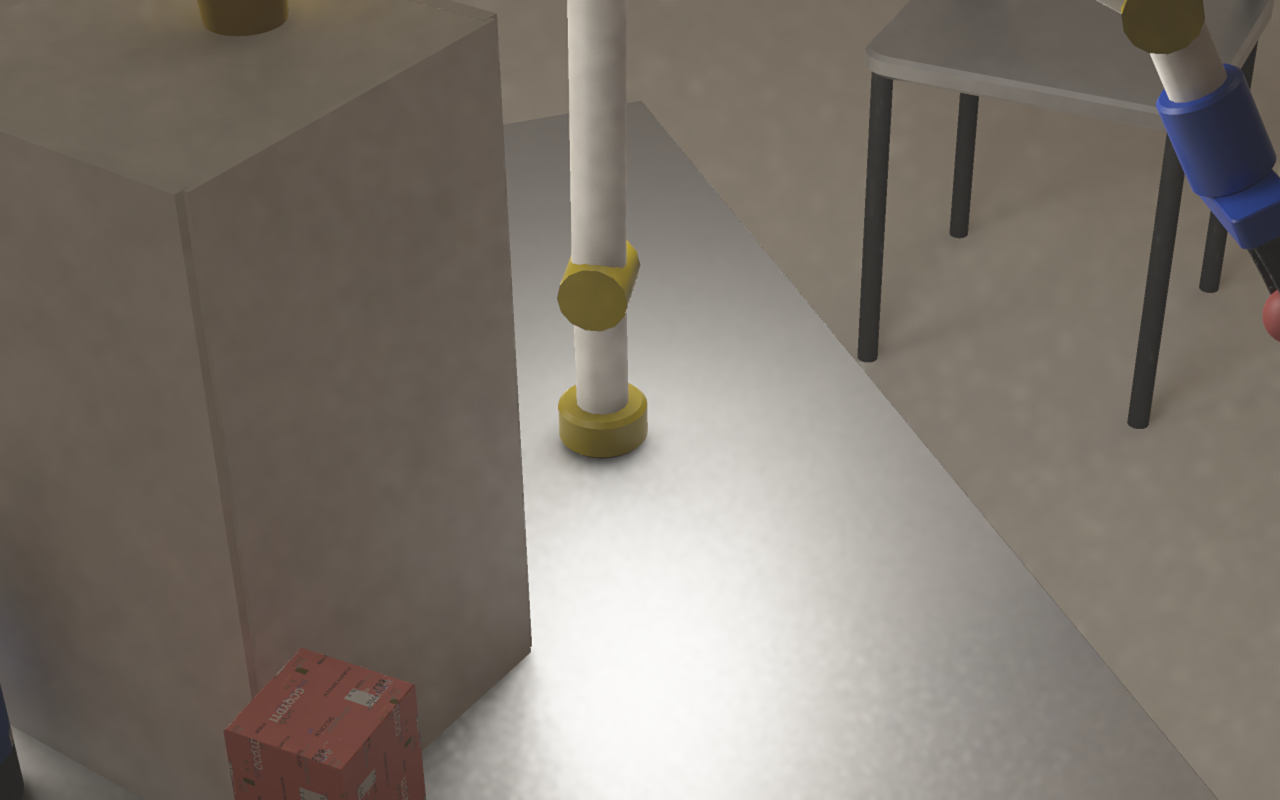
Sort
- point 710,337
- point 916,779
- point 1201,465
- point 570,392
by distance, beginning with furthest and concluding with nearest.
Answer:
point 1201,465
point 710,337
point 570,392
point 916,779

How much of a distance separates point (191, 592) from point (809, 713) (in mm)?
446

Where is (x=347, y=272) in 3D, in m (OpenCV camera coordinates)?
(-0.165, -0.072, 1.207)

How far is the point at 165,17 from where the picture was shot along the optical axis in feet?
4.13

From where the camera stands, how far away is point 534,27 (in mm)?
3890

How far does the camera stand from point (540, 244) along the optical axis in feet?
6.56

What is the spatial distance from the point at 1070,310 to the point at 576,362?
1.52 m

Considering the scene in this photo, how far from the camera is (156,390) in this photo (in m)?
1.17

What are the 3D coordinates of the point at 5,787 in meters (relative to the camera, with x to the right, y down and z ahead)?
(-0.410, 0.251, 1.385)

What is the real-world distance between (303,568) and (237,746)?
0.428 ft

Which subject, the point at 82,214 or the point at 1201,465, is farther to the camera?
the point at 1201,465

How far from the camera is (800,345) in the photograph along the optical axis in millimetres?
1849

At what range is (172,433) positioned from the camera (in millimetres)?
1178

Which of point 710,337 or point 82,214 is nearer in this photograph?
point 82,214

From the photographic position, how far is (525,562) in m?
1.47

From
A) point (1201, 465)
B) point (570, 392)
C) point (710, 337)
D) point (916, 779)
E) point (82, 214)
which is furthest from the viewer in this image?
point (1201, 465)

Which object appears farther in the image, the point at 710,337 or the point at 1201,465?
the point at 1201,465

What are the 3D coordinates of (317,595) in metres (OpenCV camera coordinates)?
(-0.193, 0.117, 1.280)

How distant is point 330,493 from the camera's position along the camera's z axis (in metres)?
1.26

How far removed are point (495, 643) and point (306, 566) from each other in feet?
0.80

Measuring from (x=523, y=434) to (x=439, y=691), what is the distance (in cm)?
35.6

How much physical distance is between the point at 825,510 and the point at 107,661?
57.4cm

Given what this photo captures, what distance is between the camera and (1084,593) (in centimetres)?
252.8
